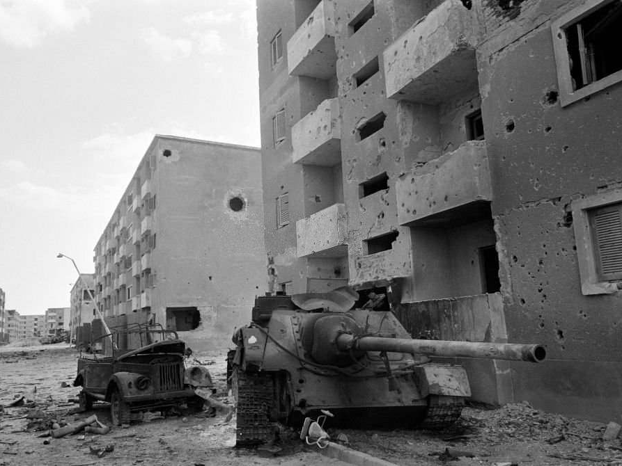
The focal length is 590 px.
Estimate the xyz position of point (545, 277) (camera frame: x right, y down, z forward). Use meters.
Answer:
(4.06, 0.77, 10.40)

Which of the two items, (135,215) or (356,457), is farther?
(135,215)

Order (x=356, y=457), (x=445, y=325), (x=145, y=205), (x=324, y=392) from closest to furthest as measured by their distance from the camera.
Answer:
(x=356, y=457), (x=324, y=392), (x=445, y=325), (x=145, y=205)

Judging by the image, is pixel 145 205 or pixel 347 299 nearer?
pixel 347 299

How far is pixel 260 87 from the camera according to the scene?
25.2 meters

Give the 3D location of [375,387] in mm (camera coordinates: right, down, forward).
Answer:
(944, 2252, 8672)

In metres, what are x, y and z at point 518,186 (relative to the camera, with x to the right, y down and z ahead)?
(3.85, -0.86, 11.09)

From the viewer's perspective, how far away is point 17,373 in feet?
86.5

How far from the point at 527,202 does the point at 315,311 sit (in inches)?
175

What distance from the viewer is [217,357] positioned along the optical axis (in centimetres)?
3193

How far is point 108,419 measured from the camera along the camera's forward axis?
11553 millimetres

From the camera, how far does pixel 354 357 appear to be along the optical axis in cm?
849

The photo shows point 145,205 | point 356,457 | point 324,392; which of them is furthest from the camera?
point 145,205

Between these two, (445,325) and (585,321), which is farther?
(445,325)

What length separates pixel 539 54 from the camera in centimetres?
1069

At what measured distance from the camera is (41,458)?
8.26m

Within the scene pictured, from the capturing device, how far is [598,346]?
9281 millimetres

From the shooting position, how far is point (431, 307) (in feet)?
44.2

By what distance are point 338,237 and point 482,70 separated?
23.8 feet

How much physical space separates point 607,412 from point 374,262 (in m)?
7.76

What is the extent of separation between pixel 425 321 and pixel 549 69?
6108mm

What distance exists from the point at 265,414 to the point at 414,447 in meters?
2.11

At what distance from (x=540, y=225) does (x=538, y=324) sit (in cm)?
174
